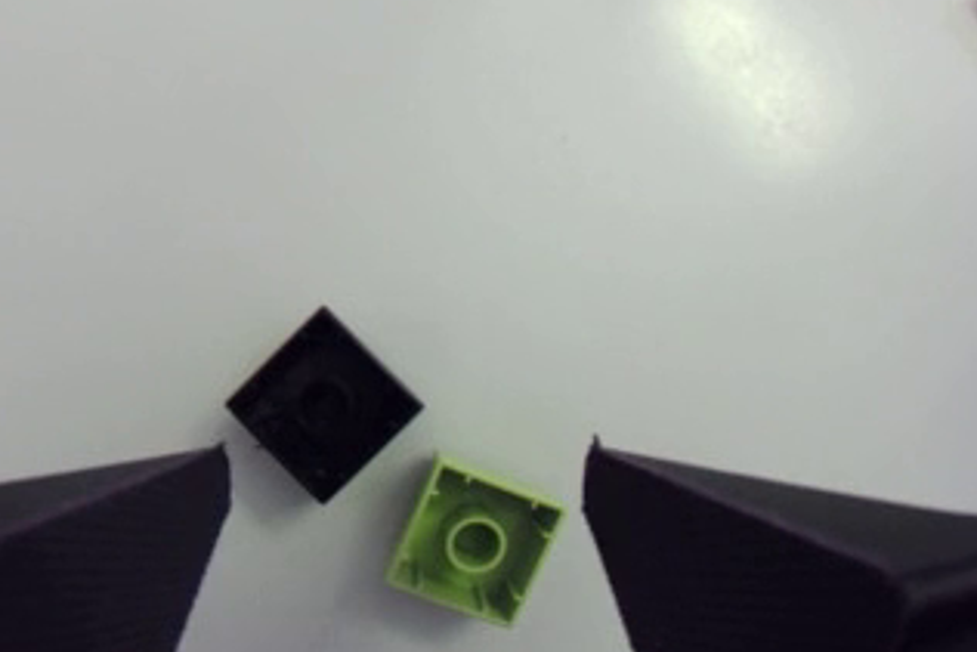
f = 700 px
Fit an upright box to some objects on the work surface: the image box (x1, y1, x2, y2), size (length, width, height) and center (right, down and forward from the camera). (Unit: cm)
- lime green toy block: [390, 457, 563, 627], [3.3, 3.2, 2.2], [-0.3, 5.1, 16.1] cm

